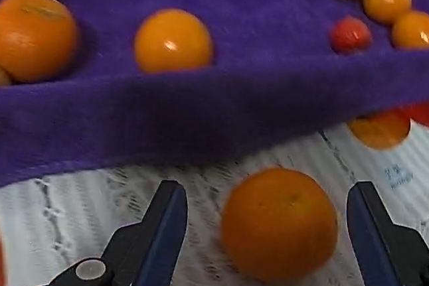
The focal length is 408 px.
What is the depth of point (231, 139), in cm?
15.5
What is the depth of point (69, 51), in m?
0.156
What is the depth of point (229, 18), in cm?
22.7
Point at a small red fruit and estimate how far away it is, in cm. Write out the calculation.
Pixel: (350, 34)
Endpoints: (330, 40), (369, 29)
Span in pixels = sqrt((369 - 330)**2 + (40 - 29)**2) = 41 px
Physical span ~ 2.3 cm
Distance from the camera = focal length * physical span / span in pixels = 408 * 2.3 / 41 = 22.9 cm
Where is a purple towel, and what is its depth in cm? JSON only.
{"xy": [154, 117], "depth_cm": 13.6}
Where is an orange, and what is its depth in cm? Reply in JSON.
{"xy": [278, 223], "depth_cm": 11.7}
